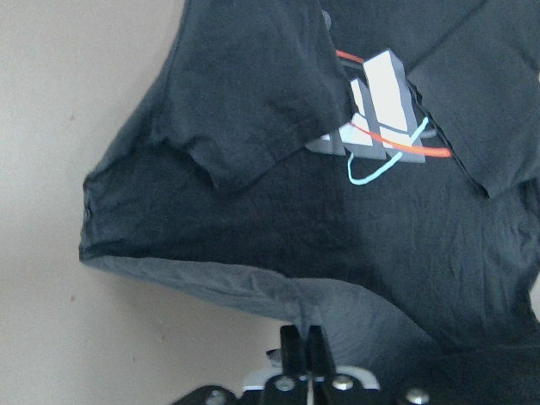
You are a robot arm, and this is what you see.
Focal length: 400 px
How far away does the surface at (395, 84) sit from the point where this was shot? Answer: Relative to the camera, the surface at (395, 84) sits at a depth of 37.7 centimeters.
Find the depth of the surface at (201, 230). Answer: The picture puts the surface at (201, 230) at a depth of 36.9 centimeters.
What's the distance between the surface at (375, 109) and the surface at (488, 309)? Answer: Going straight from the surface at (375, 109) to the surface at (488, 309) covers 28.5 centimeters.
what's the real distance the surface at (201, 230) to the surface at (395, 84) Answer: Going straight from the surface at (201, 230) to the surface at (395, 84) covers 22.7 centimeters.
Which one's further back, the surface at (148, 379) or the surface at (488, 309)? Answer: Of the pair the surface at (148, 379) and the surface at (488, 309), the one farther out is the surface at (488, 309).
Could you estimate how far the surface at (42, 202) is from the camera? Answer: The surface at (42, 202) sits 32.9 centimeters from the camera.
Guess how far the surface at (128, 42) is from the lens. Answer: The distance between the camera and the surface at (128, 42) comes out to 34.4 centimeters.
